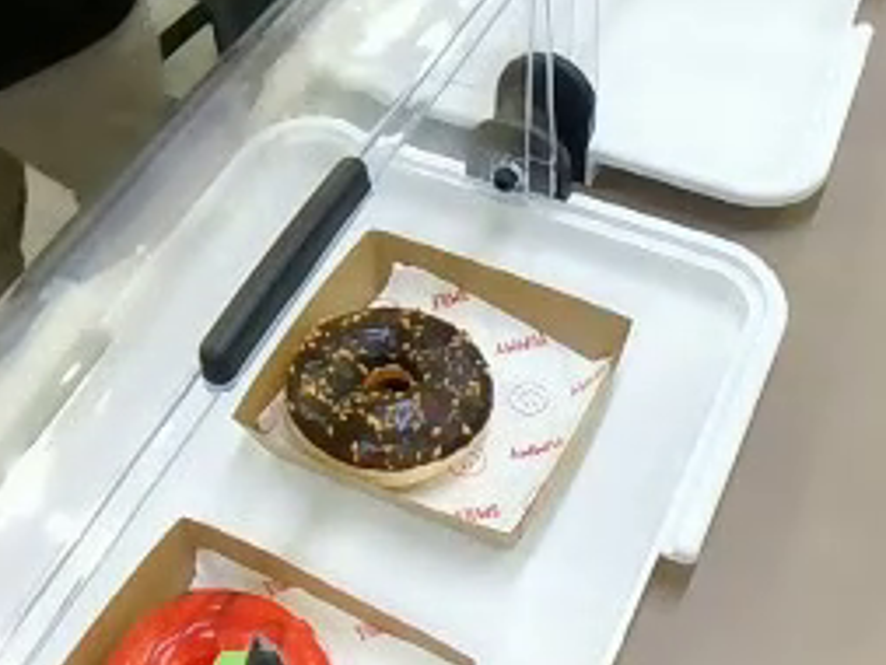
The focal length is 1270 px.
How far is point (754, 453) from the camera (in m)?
0.582
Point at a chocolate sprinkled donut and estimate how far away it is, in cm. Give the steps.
Pixel: (393, 397)
Edge pixels: (288, 397), (492, 397)
Span in the image = 492 − 288 = 204 px
True span ≈ 9.1 cm
Depth = focal length × true span / span in the image = 1270 × 9.1 / 204 = 56.7 cm
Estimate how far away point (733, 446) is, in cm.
55.0
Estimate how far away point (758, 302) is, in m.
0.613
